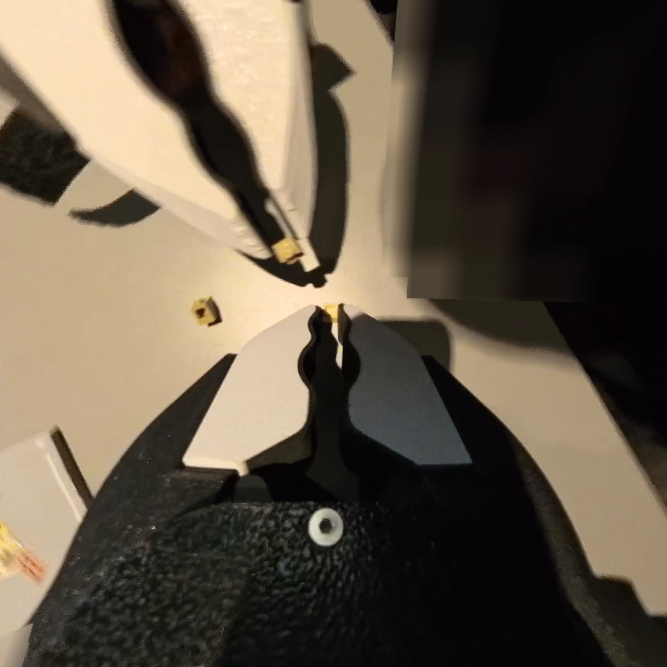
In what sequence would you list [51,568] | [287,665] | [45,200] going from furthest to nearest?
1. [51,568]
2. [45,200]
3. [287,665]

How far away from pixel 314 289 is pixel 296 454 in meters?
0.092

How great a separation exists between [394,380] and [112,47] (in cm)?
10.7

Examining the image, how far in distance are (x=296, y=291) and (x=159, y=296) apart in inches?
2.80

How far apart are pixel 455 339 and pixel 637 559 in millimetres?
141

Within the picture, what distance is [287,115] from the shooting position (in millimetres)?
76

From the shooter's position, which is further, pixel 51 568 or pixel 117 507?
pixel 51 568

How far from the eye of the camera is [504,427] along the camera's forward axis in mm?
72

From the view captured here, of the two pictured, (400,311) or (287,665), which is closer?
(287,665)

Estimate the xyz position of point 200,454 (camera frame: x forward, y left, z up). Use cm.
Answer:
(6.4, 3.0, -2.7)

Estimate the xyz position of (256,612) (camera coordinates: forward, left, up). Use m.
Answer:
(0.040, 0.011, -0.039)

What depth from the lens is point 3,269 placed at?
147 mm

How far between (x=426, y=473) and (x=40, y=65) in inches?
4.97

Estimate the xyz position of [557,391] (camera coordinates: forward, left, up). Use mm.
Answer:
(146, -113, -29)

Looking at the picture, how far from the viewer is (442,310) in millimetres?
146

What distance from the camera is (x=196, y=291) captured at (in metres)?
0.147

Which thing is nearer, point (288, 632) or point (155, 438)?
point (288, 632)

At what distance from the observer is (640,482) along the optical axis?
14.5cm

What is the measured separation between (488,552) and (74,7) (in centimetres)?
13.4

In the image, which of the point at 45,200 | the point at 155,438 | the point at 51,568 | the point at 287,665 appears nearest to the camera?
the point at 287,665

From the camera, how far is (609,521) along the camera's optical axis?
14.5 cm

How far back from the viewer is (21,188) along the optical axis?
113 millimetres

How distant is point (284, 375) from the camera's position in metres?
0.086
